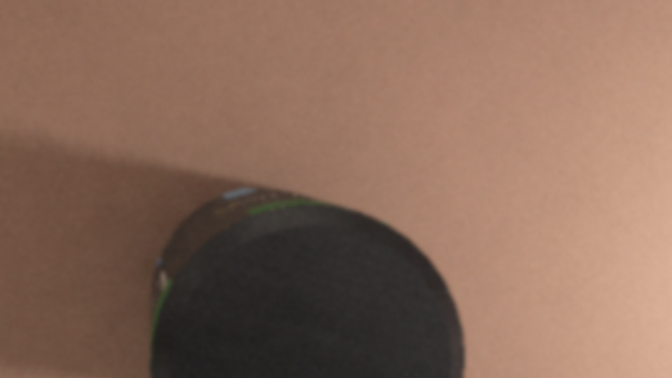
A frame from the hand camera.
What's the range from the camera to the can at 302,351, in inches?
~9.5 inches.
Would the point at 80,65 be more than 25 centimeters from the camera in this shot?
Yes.
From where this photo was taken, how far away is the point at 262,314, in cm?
~24.0 centimeters.
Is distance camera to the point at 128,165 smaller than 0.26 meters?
No.
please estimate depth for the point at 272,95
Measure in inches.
~14.2 inches.
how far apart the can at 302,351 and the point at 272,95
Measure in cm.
~13.5 centimeters.
